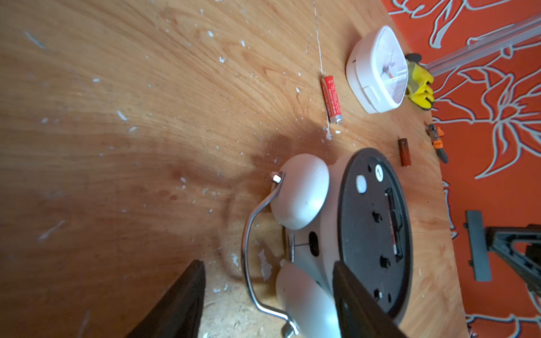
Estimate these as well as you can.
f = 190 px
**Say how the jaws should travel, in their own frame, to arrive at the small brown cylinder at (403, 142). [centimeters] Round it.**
Go 24 centimeters to the right, 4 centimeters down and 26 centimeters forward.

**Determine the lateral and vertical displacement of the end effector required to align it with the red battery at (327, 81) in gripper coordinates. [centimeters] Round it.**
The in-plane displacement from the gripper axis to the red battery at (327, 81) amounts to 6 centimeters to the right and 7 centimeters up.

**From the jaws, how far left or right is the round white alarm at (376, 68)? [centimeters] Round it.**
Something like 13 centimeters to the right.

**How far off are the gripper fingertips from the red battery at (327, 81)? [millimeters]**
Estimated at 186 millimeters.

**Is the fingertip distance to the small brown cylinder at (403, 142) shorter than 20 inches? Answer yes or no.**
Yes

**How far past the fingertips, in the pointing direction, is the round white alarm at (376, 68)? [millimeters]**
Approximately 193 millimeters.

